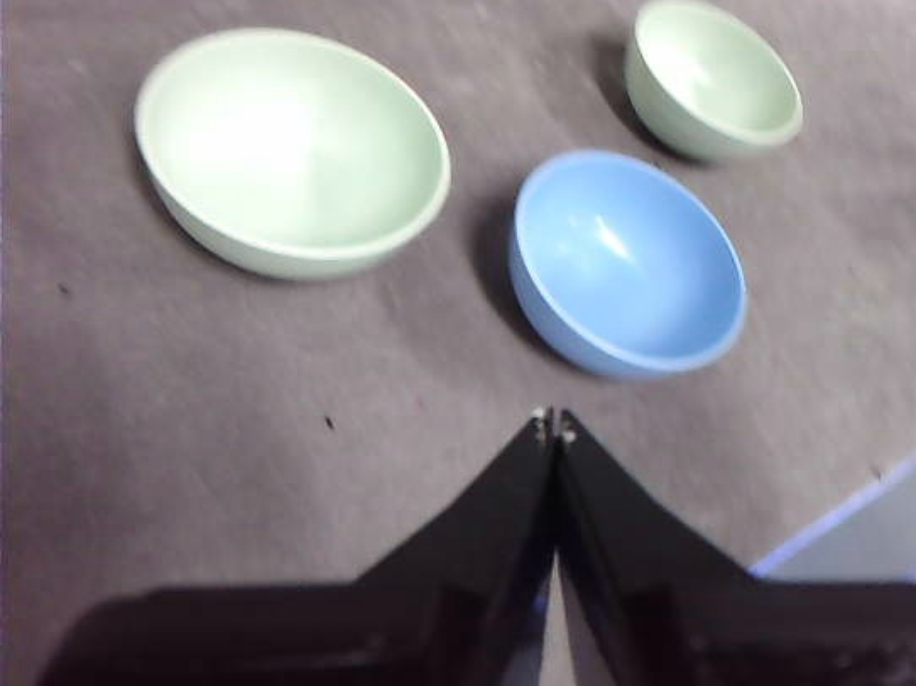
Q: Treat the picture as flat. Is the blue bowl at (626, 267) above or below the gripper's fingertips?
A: above
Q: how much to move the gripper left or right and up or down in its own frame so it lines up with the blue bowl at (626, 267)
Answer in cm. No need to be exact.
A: right: 4; down: 8
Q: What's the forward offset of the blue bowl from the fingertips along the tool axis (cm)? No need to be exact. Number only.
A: 32
